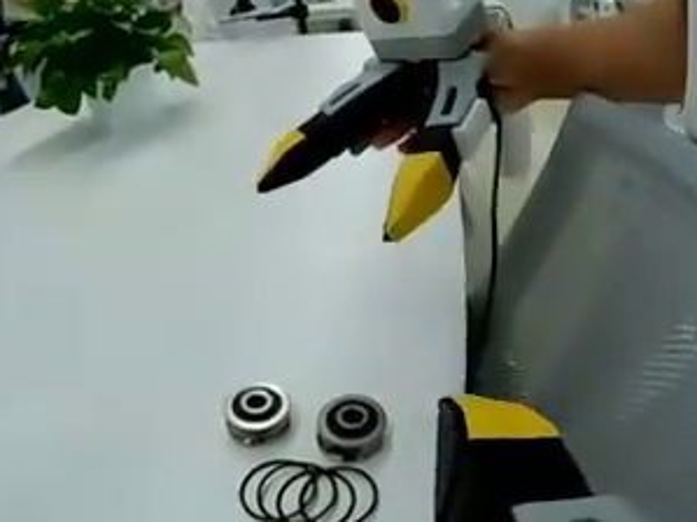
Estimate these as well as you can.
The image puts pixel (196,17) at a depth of 81.3 inches.
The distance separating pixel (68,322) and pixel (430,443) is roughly 12.5 inches.
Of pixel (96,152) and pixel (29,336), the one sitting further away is pixel (96,152).
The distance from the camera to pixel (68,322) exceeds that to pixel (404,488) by 4.5 inches.
